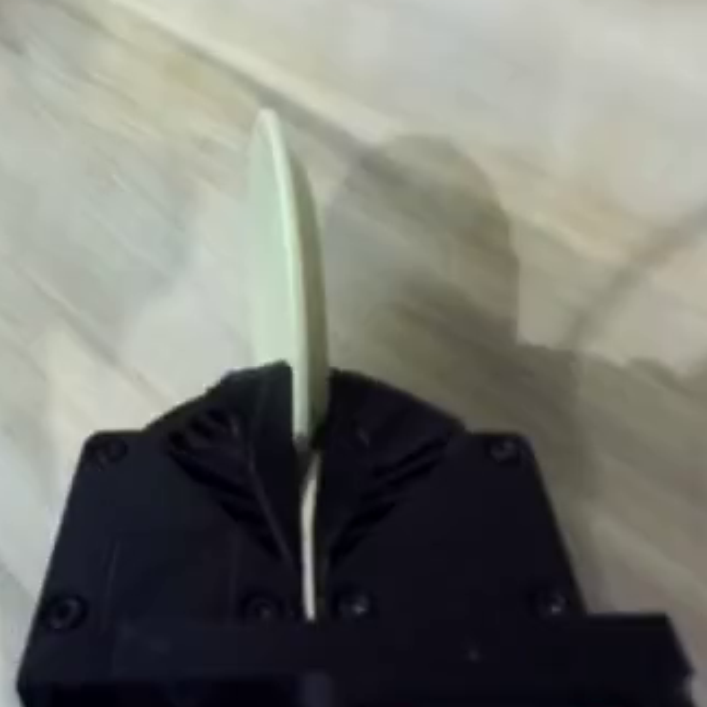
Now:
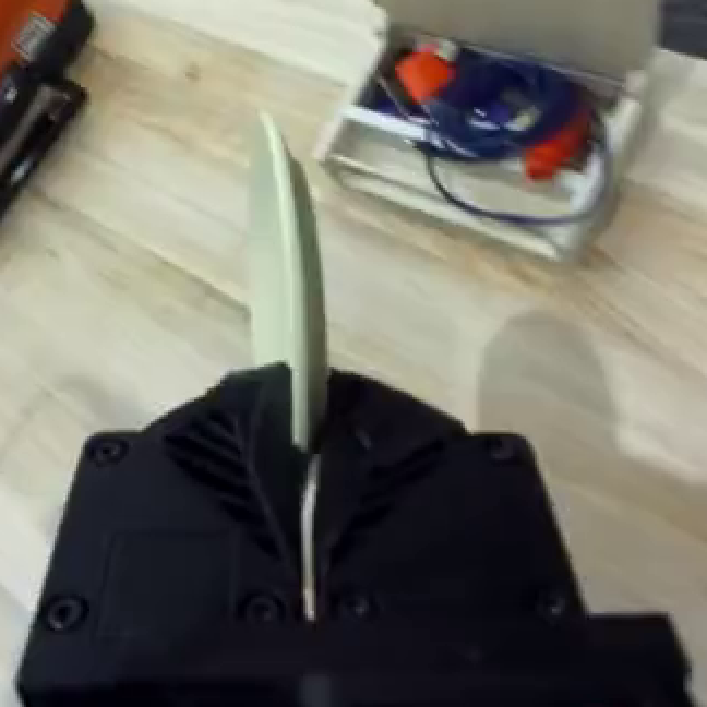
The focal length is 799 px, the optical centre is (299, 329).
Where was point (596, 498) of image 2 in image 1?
out of view
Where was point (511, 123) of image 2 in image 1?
out of view
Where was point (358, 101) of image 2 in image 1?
out of view
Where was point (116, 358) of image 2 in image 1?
[127, 227]
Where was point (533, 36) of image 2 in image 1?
out of view
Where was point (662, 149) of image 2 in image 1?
out of view
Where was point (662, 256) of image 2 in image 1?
out of view
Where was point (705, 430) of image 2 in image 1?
out of view
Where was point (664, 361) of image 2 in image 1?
out of view
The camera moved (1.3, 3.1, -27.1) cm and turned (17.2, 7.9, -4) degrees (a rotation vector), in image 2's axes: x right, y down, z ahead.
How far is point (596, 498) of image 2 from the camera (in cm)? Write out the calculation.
Match in image 1: out of view, so can't triangulate
Estimated depth ≈ 44.6 cm
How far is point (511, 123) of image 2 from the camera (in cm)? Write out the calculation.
Match in image 1: out of view, so can't triangulate
Estimated depth ≈ 48.1 cm
